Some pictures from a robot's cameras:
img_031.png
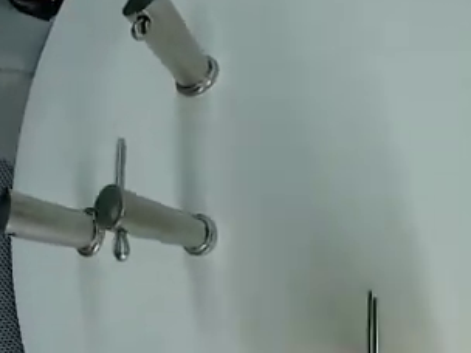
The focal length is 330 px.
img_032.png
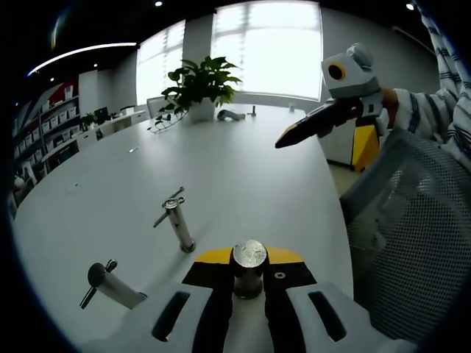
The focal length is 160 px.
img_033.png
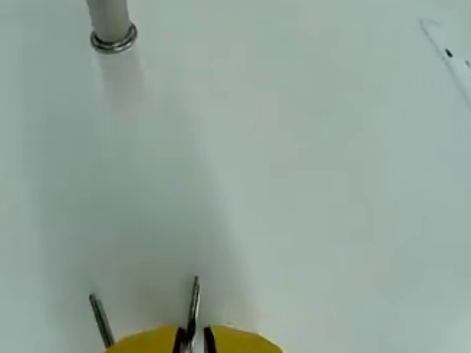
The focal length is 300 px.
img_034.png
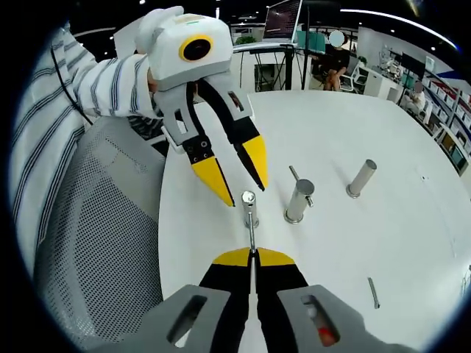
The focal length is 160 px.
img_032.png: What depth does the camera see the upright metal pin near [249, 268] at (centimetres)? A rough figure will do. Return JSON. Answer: {"value_cm": 8}
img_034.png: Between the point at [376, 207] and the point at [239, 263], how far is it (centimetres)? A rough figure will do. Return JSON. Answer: {"value_cm": 23}
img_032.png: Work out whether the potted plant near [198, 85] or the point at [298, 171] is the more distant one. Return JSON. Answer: {"value": "potted plant near [198, 85]"}
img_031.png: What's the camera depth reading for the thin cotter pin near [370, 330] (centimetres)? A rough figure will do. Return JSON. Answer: {"value_cm": 10}
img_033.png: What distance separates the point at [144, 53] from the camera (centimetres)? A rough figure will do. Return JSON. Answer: {"value_cm": 15}
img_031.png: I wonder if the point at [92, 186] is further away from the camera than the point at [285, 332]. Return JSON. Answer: {"value": true}
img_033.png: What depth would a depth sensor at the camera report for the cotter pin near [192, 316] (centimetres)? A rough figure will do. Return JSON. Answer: {"value_cm": 12}
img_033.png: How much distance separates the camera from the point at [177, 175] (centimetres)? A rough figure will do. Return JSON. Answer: {"value_cm": 13}
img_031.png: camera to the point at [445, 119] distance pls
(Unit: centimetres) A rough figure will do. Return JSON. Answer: {"value_cm": 12}
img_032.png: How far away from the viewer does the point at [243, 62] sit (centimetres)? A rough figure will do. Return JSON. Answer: {"value_cm": 192}
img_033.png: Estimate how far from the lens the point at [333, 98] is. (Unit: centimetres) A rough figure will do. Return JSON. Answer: {"value_cm": 17}
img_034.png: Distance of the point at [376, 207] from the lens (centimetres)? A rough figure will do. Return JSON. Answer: {"value_cm": 18}
